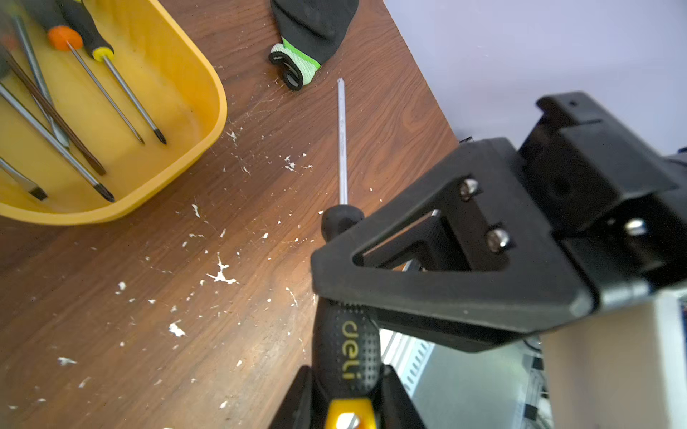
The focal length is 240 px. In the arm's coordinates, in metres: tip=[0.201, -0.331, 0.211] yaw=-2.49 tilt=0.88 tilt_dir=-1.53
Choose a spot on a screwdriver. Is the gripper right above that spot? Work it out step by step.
Screwdriver: at (347, 334)
Going straight down, the gripper lands at: (344, 368)
Offset right in the picture ≈ -0.009 m
Offset up in the picture ≈ 0.014 m
Picture right, in the arm's axes = (cos(yaw), sin(yaw)) = (cos(-2.49), sin(-2.49)) = (-0.795, -0.606)
Picture up, in the arm's axes = (-sin(yaw), cos(yaw)) = (0.606, -0.795)
Move = offset right × picture right + offset up × picture up = -0.009 × (-0.795, -0.606) + 0.014 × (0.606, -0.795) = (0.016, -0.006) m
Goal = tip + move = (0.201, -0.331) + (0.016, -0.006) = (0.217, -0.337) m
Length of the move = √(0.016² + (-0.006)²) = 0.017 m
Lined up (within 0.02 m)? 0.017 < 0.02, so yes
